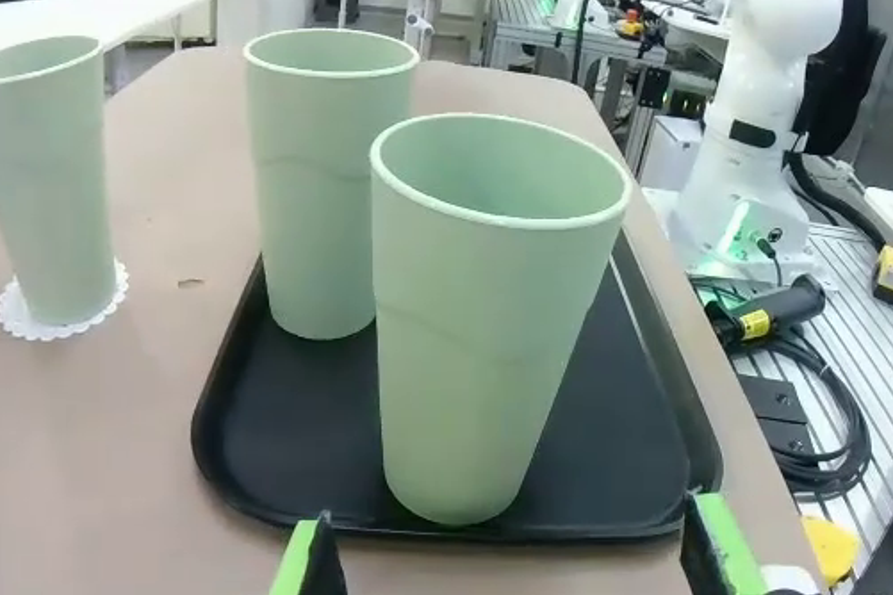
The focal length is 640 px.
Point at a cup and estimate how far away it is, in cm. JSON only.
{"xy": [480, 278], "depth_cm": 18.2}
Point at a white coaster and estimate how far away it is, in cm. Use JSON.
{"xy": [13, 312], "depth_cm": 30.7}
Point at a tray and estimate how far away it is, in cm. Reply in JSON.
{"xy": [286, 419], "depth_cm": 30.0}
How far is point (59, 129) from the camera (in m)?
0.246
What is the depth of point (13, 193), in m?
0.244
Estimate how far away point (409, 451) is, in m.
0.246
